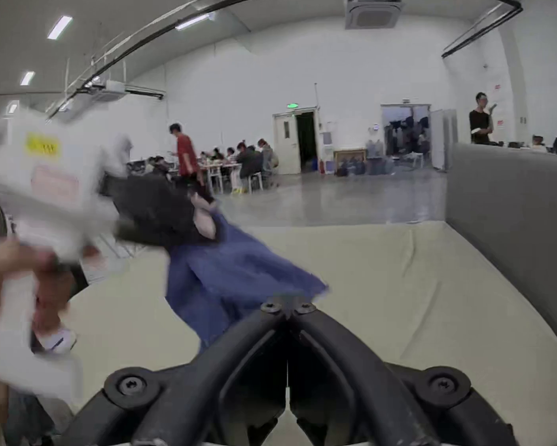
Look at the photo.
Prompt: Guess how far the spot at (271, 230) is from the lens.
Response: roughly 152 cm

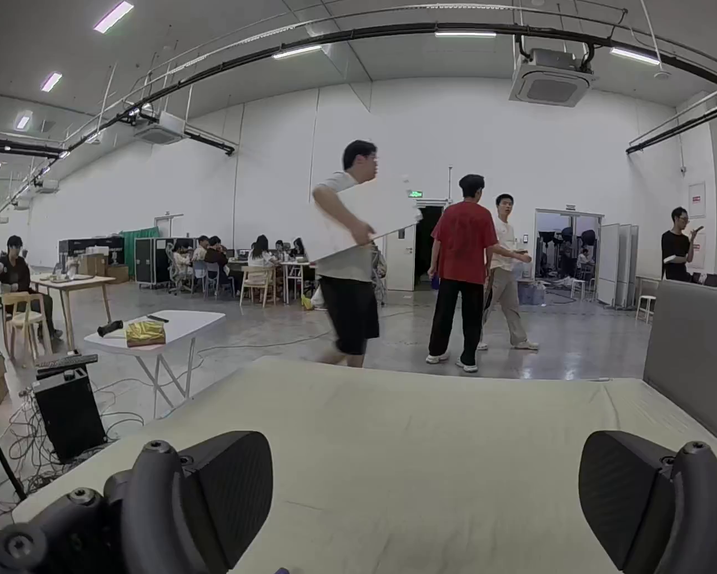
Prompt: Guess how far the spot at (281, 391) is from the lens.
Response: roughly 125 cm

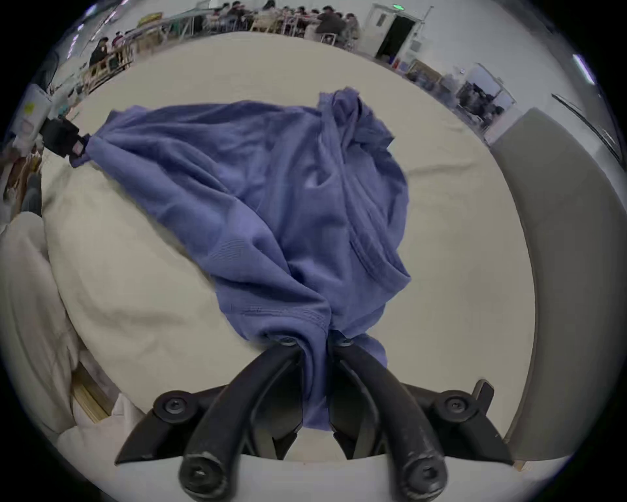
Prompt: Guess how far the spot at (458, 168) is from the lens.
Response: roughly 31 cm

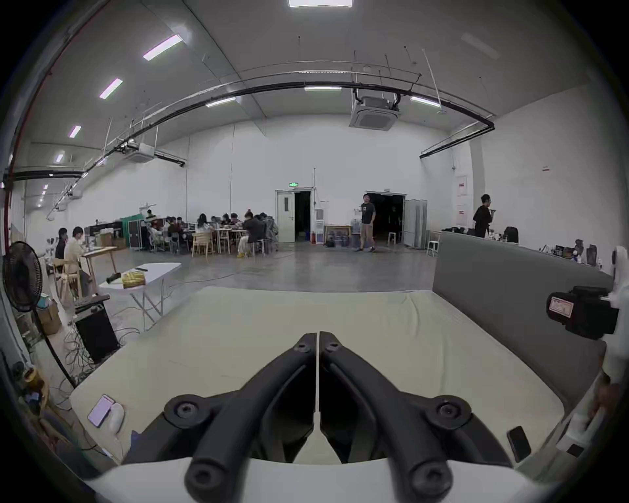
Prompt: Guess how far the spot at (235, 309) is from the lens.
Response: roughly 111 cm

